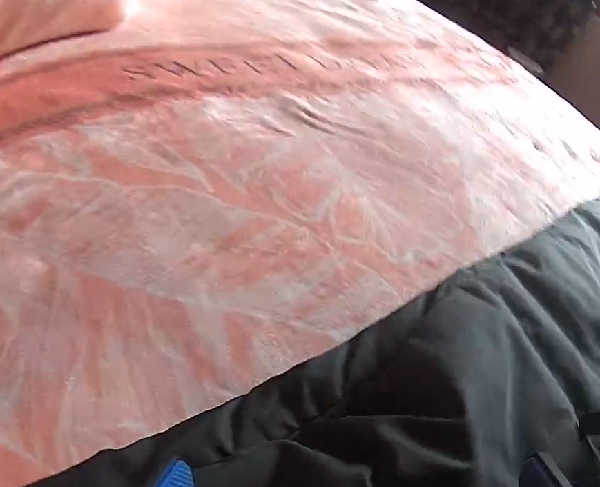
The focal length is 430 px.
**Question:** In this picture, how far from the camera is the surface at column 37, row 463? Roughly is fine. Spell it out.
**Answer:** Thirteen centimetres

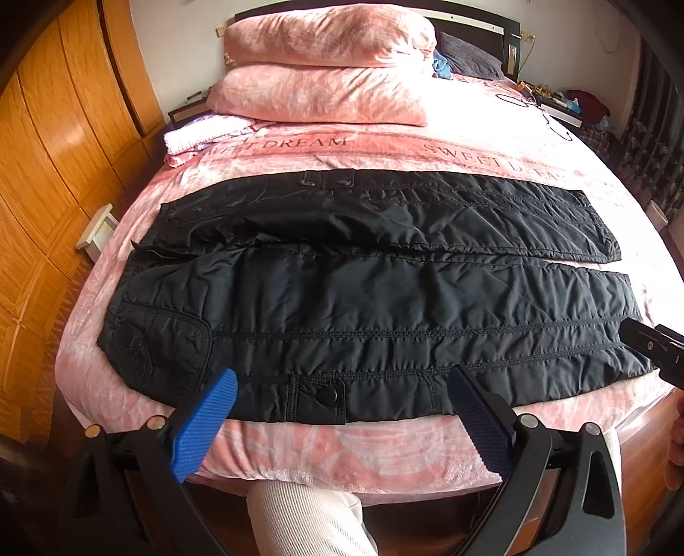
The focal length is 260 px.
**Question:** In this picture, how far from the camera is the surface at column 257, row 184? Roughly is fine. Spell it out.
**Answer:** Forty-three centimetres

